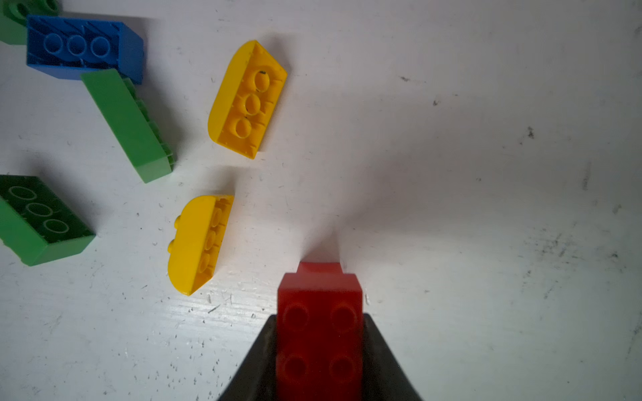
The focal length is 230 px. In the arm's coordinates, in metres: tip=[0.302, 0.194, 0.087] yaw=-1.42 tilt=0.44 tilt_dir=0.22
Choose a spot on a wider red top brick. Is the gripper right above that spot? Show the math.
Wider red top brick: pixel (319, 333)
Where the gripper would land: (320, 326)
Error right in the picture ≈ 0.000 m
Error up in the picture ≈ 0.007 m, ignoring height (the point only appears below the landing spot because of the viewpoint)
Picture right, in the arm's axes = (cos(yaw), sin(yaw)) = (cos(-1.42), sin(-1.42)) = (0.150, -0.989)
Picture up, in the arm's axes = (-sin(yaw), cos(yaw)) = (0.989, 0.150)
Move = error right × picture right + error up × picture up = 0.000 × (0.150, -0.989) + 0.007 × (0.989, 0.150) = (0.007, 0.001) m
New position = tip + move = (0.302, 0.194) + (0.007, 0.001) = (0.309, 0.195) m
Distance to move = √(0.007² + 0.001²) = 0.007 m
Lined up (within 0.02 m)? 0.007 < 0.02, so yes
